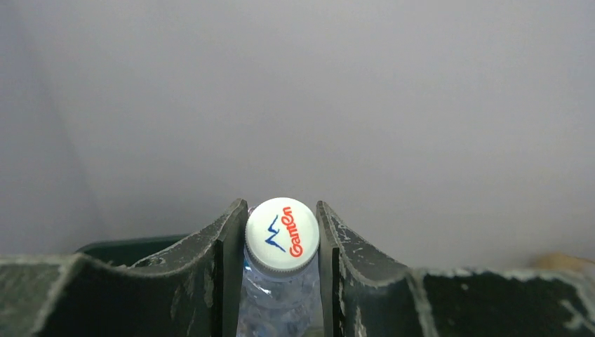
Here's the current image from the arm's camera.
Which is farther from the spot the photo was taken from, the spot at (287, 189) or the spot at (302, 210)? spot at (287, 189)
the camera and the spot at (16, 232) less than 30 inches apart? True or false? True
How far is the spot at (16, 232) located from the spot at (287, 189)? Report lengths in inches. 14.6
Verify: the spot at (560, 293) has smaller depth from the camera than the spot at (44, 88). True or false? True
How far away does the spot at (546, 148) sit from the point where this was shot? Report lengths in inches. 19.9
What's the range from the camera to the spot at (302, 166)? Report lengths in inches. 20.3
